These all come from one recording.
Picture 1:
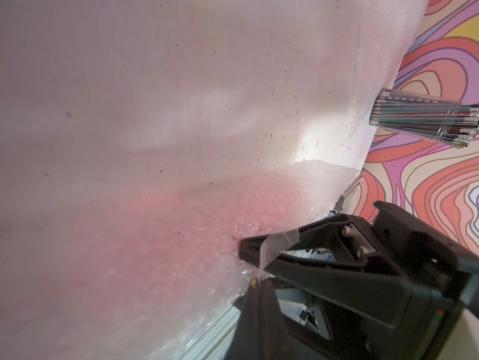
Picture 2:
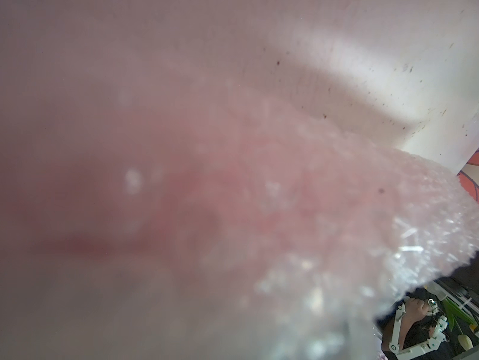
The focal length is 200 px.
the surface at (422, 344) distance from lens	35.9 inches.
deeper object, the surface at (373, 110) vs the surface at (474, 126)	The surface at (474, 126).
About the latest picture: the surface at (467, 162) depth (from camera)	19.0 inches.
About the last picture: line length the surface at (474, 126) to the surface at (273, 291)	17.4 inches.
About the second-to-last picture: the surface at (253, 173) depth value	7.5 inches.
